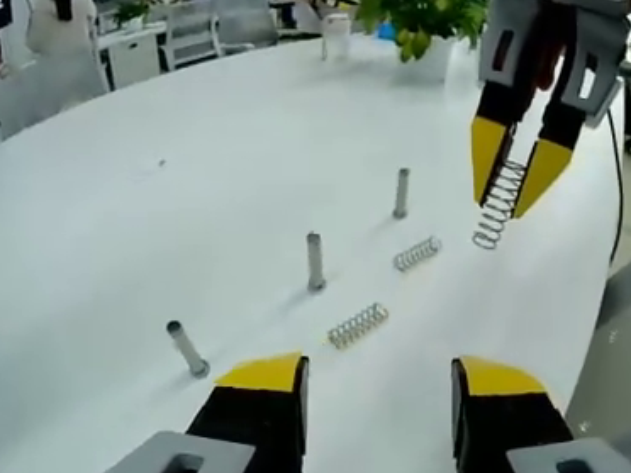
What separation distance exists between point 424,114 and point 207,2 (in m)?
2.794

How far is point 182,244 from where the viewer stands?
0.375 m

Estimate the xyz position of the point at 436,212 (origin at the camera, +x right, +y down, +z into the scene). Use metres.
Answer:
(0.139, -0.026, 0.396)

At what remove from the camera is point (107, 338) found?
0.918 feet

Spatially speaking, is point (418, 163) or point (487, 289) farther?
point (418, 163)

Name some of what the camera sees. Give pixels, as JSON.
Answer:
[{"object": "spring", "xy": [496, 217]}]

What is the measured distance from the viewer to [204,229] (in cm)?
39.3

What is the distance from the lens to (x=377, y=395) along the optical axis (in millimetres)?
238

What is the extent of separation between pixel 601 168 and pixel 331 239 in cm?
48.8

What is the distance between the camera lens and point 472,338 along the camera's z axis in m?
0.265

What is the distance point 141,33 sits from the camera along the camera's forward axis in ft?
7.782

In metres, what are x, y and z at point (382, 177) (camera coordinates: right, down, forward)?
(0.088, -0.078, 0.462)

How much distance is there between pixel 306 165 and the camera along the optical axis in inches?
19.42

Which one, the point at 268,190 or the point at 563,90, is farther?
the point at 268,190

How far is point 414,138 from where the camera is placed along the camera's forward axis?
21.76 inches

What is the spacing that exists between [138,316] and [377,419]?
224 millimetres

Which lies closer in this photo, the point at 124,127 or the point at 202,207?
the point at 202,207

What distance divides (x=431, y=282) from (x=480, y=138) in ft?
0.569
